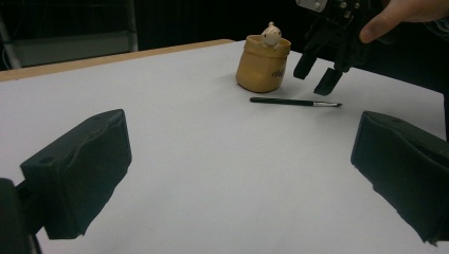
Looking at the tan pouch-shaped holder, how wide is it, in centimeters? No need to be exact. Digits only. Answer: 7
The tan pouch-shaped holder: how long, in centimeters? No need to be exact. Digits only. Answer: 10
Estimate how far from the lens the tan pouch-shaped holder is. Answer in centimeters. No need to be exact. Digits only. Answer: 36
